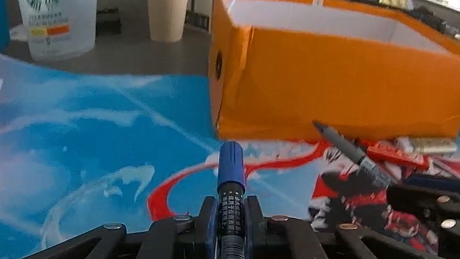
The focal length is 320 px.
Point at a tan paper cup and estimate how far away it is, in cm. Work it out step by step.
Location: (166, 10)
Edges: (147, 11), (186, 11)
Apparent size = 186 - 147 = 39 px
Real size: about 6.1 cm
Depth = focal length * real size / apparent size = 320 * 6.1 / 39 = 50.1 cm
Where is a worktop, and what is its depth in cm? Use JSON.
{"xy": [149, 55], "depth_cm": 43.7}
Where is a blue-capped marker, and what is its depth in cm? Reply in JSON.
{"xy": [230, 174], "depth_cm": 15.0}
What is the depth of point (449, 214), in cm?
12.9
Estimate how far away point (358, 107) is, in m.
0.27
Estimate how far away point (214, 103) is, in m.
0.29
